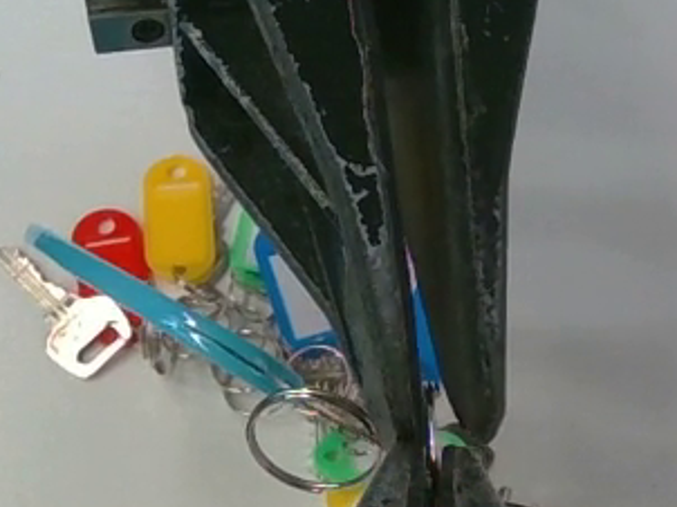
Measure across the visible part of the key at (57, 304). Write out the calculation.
Real size ≈ 5.1 cm
Edge pixels: (1, 248), (110, 358)
Size in pixels = √((110 - 1)² + (358 - 248)²) = 155 px
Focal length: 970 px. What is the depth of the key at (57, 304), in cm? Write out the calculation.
Depth = focal length · real size / size in pixels = 970 · 5.1 / 155 = 31.9 cm
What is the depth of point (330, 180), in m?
0.14
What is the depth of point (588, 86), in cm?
38.3
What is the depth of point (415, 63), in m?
0.14
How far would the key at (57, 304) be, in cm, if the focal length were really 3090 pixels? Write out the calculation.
Depth = focal length · real size / size in pixels = 3090 · 5.1 / 155 = 101.7 cm
